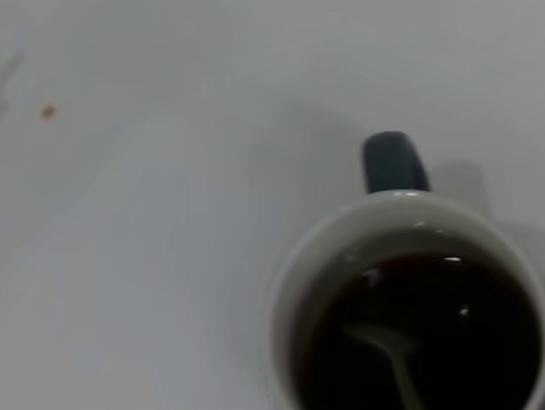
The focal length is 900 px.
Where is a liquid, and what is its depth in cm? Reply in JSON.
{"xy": [469, 318], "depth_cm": 29.0}
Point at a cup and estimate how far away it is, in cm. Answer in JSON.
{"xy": [396, 218], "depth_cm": 29.7}
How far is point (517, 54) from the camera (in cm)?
36.6
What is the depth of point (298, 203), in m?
0.361
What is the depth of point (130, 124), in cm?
40.8
